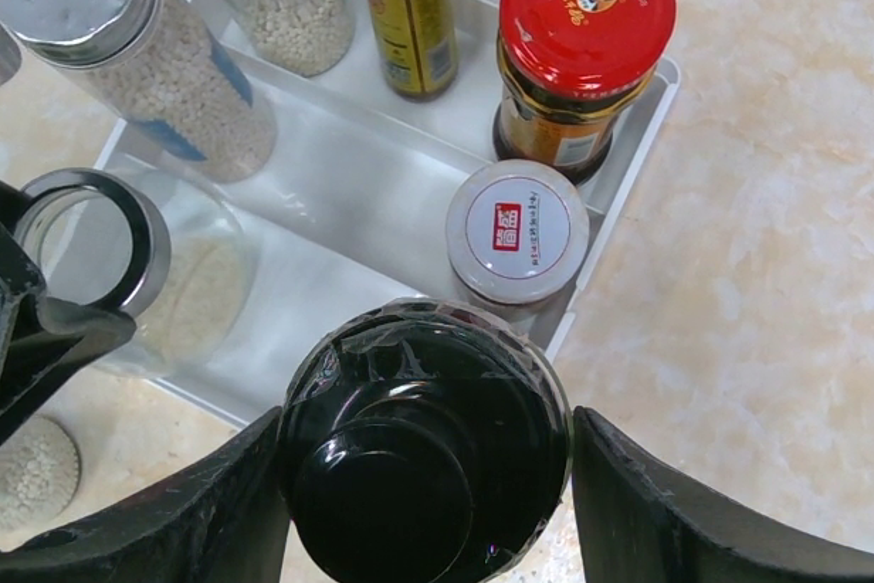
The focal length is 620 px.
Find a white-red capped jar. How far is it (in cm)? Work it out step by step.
Location: (515, 230)
Edges: (451, 265), (580, 200)
Apparent size = sqrt((580 - 451)**2 + (265 - 200)**2) = 144 px
True size ~ 6.2 cm
Distance = focal length * true size / apparent size = 620 * 6.2 / 144 = 26.7 cm
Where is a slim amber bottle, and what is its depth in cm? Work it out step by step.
Location: (416, 34)
Edges: (379, 48), (455, 35)
Apparent size = sqrt((455 - 379)**2 + (48 - 35)**2) = 77 px
True size ~ 4.0 cm
Distance = focal length * true size / apparent size = 620 * 4.0 / 77 = 32.2 cm
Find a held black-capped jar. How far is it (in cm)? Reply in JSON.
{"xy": [399, 481], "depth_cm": 9.5}
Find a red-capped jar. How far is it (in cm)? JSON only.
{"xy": [583, 63], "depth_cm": 22.7}
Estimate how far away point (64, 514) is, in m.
0.359
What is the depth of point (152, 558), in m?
0.069
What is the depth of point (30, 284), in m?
0.155
